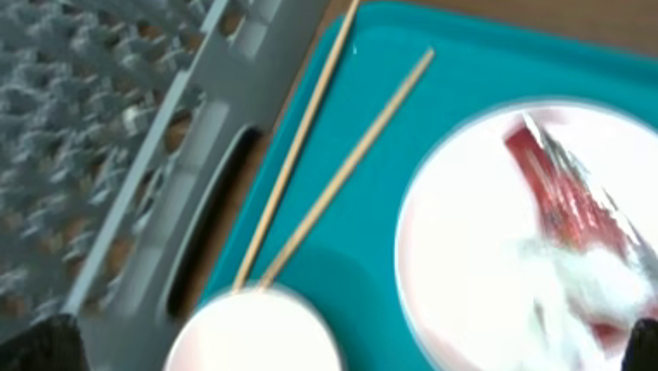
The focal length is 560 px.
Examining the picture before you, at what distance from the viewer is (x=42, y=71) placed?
52.0 centimetres

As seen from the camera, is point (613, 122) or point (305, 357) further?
point (305, 357)

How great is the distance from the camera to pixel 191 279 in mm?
421

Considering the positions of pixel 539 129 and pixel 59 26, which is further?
pixel 59 26

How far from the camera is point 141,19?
0.50 metres

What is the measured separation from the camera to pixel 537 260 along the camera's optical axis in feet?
1.11

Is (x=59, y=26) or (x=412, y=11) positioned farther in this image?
(x=59, y=26)

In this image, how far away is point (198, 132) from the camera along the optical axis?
1.247 ft

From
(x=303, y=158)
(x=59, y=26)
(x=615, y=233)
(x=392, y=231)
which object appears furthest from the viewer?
(x=59, y=26)

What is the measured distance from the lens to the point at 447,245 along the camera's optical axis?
35.3 centimetres

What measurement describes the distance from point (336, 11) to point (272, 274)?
0.687 ft

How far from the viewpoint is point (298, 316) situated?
0.34m

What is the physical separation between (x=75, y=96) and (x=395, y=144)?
0.30m

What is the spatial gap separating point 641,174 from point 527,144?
64mm

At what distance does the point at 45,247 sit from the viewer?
0.47 metres

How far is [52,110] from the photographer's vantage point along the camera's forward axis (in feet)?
1.67

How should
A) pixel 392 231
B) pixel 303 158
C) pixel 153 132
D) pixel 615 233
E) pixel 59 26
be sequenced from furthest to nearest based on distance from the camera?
pixel 59 26 → pixel 303 158 → pixel 392 231 → pixel 153 132 → pixel 615 233

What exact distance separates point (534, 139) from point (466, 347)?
129 mm

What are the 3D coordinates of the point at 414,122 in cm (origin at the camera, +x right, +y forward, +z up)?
(6.1, 39.1, 4.5)

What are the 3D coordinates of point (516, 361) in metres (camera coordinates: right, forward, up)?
(0.109, 0.327, -0.101)

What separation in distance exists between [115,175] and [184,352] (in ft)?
0.55

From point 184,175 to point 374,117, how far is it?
0.14 m

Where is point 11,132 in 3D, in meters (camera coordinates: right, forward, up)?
(-0.287, 0.515, 0.048)
